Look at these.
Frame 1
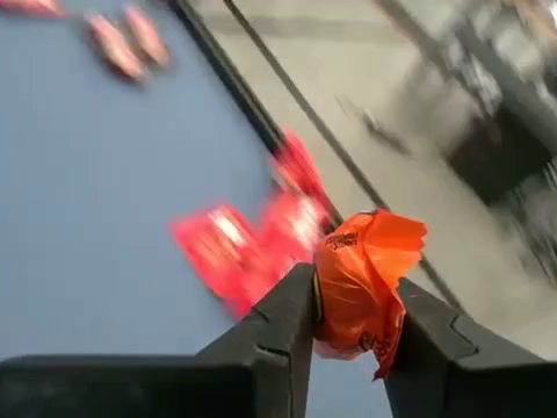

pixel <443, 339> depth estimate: 6.1cm
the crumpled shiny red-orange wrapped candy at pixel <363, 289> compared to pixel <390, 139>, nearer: the crumpled shiny red-orange wrapped candy at pixel <363, 289>
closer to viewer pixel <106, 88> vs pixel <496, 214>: pixel <106, 88>
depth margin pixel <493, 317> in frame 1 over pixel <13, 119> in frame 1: 134.3cm
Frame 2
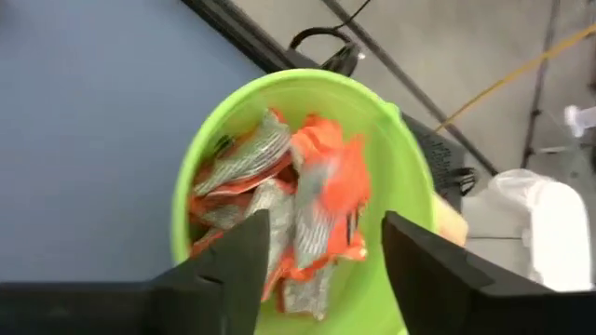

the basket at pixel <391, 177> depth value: 19.3cm
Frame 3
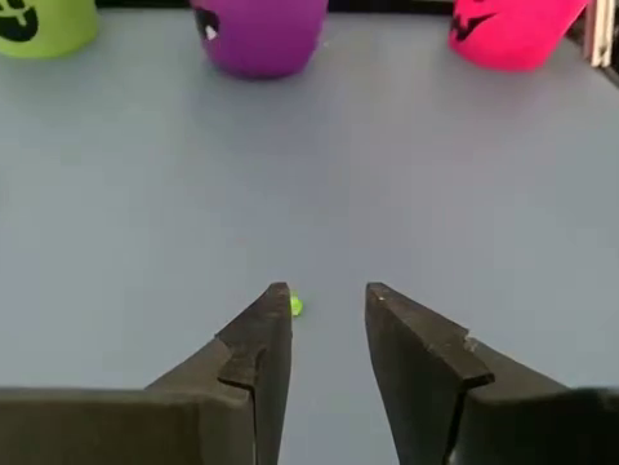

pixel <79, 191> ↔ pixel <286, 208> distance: 15.5cm
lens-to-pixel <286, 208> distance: 30.7cm
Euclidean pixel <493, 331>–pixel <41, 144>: 36.5cm
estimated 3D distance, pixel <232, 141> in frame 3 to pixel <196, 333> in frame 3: 17.5cm
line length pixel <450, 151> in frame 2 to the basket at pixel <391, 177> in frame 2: 71.8cm
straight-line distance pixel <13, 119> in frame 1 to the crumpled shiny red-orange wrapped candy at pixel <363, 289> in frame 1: 39.5cm
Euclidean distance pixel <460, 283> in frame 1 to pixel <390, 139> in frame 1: 90.0cm
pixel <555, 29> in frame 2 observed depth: 288.8cm
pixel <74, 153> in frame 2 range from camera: 19.2cm
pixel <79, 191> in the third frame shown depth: 30.2cm
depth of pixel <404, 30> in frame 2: 175.8cm
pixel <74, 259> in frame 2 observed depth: 18.3cm
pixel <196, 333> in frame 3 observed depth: 24.0cm
